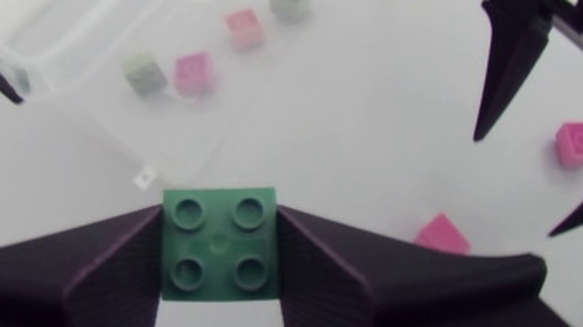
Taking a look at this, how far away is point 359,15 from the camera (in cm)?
35.1

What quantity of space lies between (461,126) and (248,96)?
0.602 ft

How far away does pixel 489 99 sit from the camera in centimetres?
18.9

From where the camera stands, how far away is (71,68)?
12.6 cm

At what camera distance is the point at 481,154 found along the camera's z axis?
26.9 centimetres

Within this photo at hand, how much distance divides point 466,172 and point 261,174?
0.158 m

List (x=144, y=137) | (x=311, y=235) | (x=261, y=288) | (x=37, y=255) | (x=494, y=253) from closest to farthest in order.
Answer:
1. (x=37, y=255)
2. (x=311, y=235)
3. (x=261, y=288)
4. (x=494, y=253)
5. (x=144, y=137)

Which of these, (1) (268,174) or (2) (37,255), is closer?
(2) (37,255)

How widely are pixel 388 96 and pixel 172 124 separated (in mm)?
188

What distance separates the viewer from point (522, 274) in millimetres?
45

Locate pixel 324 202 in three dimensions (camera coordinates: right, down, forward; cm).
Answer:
(2.4, 2.8, 26.8)

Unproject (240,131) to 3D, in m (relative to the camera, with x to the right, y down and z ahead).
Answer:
(-0.042, -0.026, 0.305)

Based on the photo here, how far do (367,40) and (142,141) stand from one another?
8.93 inches

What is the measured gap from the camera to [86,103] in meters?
0.343

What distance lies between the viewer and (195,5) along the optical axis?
39.3cm

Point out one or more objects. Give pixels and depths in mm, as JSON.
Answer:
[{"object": "green brick", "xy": [220, 241], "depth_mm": 99}]

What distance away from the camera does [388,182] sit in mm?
269

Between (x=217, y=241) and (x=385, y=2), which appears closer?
(x=217, y=241)
